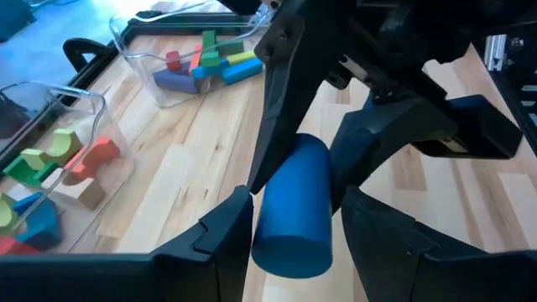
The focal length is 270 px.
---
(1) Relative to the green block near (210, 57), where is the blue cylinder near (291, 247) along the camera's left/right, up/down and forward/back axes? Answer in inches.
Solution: 4.4 inches to the right, 7.8 inches down, 14.7 inches back
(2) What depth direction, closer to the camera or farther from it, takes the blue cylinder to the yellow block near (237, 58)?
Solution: farther
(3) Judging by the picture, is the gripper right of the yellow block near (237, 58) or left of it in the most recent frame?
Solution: right
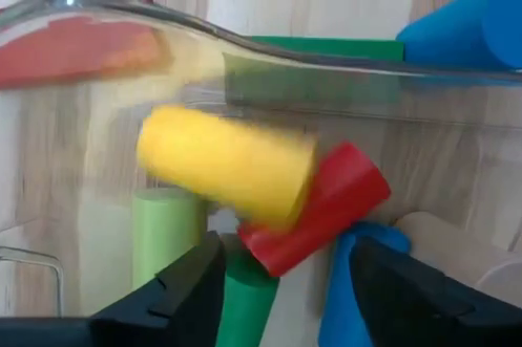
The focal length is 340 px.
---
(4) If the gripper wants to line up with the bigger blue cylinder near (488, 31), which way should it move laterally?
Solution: right
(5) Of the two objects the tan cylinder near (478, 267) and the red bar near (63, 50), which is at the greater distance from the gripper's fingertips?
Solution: the red bar
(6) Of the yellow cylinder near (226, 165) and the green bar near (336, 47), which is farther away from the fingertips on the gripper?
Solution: the green bar
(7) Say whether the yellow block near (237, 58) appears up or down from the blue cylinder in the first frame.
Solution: up
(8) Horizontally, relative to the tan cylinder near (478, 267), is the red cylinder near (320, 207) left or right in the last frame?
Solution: left
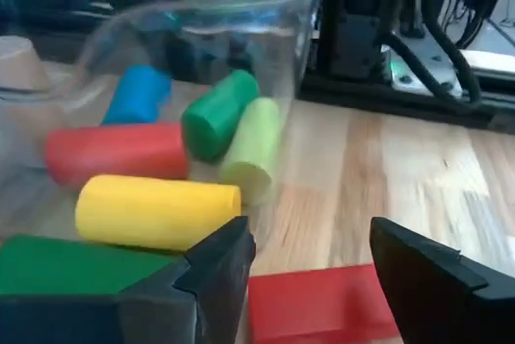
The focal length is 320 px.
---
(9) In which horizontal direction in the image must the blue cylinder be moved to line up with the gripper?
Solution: right
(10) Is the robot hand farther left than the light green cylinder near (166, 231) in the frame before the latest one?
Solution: no
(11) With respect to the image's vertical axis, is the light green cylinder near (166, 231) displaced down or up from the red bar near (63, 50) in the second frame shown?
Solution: down
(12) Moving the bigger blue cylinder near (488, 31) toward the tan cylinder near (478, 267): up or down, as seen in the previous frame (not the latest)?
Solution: down
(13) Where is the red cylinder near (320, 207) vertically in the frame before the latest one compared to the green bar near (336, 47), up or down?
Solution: down
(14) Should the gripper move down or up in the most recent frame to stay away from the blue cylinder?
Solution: down
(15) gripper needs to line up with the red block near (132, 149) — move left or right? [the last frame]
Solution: left
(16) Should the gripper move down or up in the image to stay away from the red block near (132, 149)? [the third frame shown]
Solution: down
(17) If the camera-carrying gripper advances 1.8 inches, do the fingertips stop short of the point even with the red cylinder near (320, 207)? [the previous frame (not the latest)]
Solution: no
